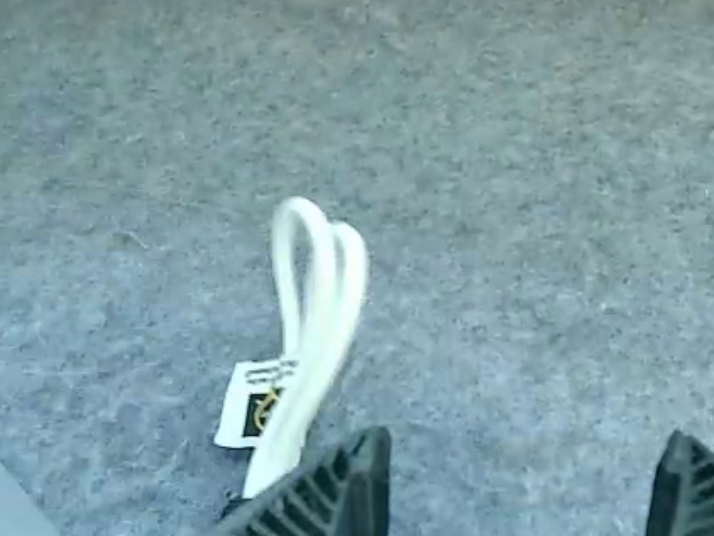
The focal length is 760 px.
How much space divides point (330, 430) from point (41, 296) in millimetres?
124

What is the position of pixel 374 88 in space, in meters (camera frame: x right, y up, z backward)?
(0.008, 0.074, -0.320)

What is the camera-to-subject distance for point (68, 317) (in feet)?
0.910

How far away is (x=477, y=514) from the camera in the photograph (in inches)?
8.00

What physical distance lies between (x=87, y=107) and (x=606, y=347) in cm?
24.8

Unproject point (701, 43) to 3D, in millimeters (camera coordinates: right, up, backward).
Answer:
(139, 92, -301)

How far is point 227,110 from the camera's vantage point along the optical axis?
0.331 metres

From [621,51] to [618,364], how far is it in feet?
0.486

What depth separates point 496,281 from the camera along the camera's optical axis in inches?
9.81

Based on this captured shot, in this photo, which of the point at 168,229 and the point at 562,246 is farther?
the point at 168,229

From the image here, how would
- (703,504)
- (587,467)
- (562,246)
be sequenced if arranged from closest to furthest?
(703,504), (587,467), (562,246)

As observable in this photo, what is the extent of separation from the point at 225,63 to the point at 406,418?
0.197 metres

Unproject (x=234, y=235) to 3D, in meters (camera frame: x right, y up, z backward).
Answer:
(-0.044, 0.011, -0.285)

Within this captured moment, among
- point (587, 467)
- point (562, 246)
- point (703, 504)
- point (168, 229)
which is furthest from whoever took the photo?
point (168, 229)

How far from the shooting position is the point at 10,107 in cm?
36.3

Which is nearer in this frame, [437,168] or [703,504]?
[703,504]

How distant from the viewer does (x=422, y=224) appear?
27.1 centimetres

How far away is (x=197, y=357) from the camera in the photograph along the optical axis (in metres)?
0.255

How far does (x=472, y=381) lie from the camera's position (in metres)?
0.229

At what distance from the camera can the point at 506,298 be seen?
24.5 centimetres

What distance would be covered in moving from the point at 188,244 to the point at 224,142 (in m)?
0.053

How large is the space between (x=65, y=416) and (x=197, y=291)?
0.187ft
